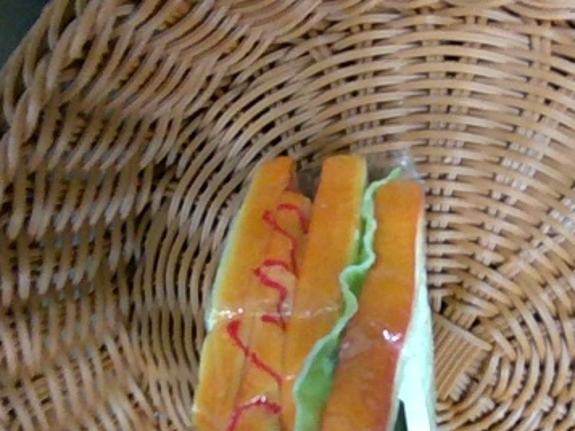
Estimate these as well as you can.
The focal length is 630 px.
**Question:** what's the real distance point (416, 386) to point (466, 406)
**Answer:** Roughly 7.5 cm

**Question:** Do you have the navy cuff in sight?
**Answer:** No

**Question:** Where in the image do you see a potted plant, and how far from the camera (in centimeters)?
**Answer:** This photo doesn't show any potted plant.

